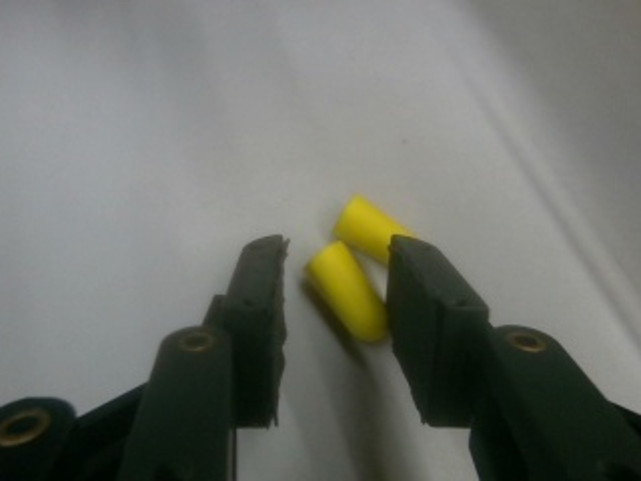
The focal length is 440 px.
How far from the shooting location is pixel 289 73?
0.483ft

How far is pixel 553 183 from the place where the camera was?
0.453ft

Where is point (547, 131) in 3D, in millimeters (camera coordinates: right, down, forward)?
(75, -36, 147)

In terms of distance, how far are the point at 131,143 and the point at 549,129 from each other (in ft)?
0.442

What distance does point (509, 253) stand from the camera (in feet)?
0.413

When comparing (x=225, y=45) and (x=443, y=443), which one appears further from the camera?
(x=225, y=45)

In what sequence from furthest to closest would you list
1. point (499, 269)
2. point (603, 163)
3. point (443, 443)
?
point (603, 163), point (499, 269), point (443, 443)

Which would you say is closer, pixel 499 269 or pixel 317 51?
pixel 499 269

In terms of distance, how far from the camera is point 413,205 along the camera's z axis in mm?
129

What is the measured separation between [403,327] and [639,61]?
0.507ft

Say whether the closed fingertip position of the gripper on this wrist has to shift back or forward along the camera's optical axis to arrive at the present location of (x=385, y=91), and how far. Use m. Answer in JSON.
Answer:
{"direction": "forward", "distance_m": 0.035}

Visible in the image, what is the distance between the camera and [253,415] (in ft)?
0.222

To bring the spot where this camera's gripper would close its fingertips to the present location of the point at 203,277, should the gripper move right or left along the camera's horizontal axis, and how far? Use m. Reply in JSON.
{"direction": "left", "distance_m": 0.034}

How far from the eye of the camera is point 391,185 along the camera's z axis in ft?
0.432

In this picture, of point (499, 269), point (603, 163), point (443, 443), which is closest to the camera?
point (443, 443)

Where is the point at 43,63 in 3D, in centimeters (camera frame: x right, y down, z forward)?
(-9.3, -5.9, 14.0)

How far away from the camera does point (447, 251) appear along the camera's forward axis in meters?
0.124

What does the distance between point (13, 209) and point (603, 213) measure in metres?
0.172

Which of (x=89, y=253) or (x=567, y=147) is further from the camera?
(x=567, y=147)

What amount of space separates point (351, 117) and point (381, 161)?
0.019 m

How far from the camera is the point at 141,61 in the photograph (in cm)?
14.4

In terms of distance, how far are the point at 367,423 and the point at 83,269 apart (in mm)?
82

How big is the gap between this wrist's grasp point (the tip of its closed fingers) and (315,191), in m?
0.026

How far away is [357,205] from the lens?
0.110 metres

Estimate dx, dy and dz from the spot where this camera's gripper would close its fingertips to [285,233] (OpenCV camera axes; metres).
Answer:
(-0.013, -0.008, 0.009)

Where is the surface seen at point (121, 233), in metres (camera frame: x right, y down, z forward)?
(-0.055, -0.002, 0.117)
